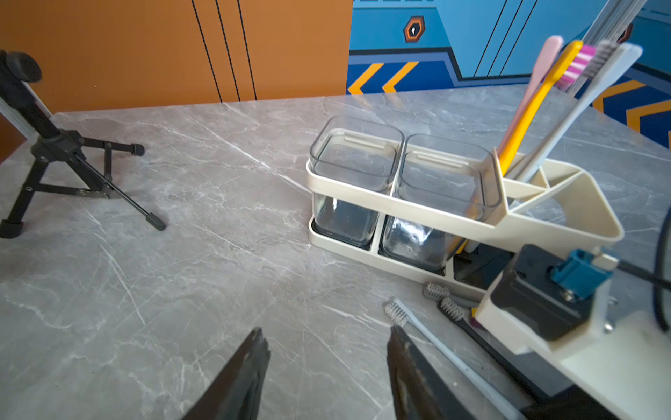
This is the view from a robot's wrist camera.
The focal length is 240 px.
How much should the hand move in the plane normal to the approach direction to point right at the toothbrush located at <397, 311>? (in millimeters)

67 mm right; 100 mm down.

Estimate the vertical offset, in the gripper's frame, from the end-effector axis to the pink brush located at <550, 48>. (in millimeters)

106 mm up.

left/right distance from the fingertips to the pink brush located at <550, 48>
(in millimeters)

156 mm right.

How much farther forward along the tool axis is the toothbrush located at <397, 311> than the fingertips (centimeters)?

Approx. 9.8 cm.

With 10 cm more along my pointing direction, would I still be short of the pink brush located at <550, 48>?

Yes.

